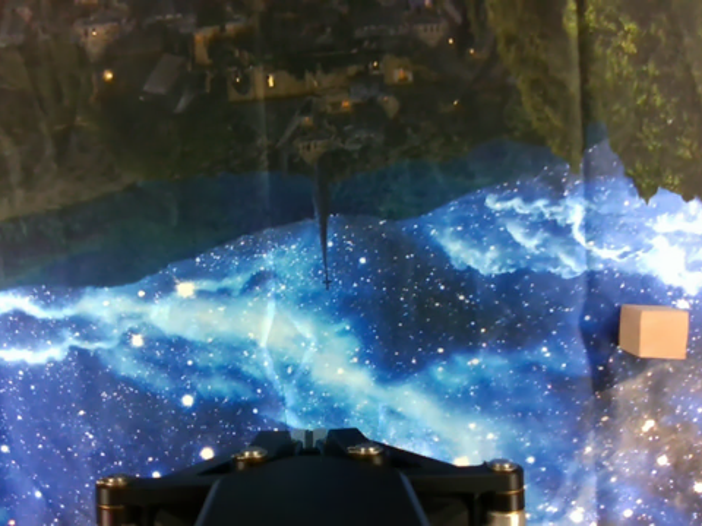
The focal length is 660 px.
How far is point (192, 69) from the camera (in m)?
0.436
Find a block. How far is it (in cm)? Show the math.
Location: (654, 323)
Edges: (653, 306), (653, 357)
Size in pixels = 357 - 306 = 51 px
Real size ~ 3.2 cm
Distance = focal length * real size / size in pixels = 660 * 3.2 / 51 = 41.4 cm
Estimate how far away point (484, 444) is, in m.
0.451
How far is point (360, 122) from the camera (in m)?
0.435
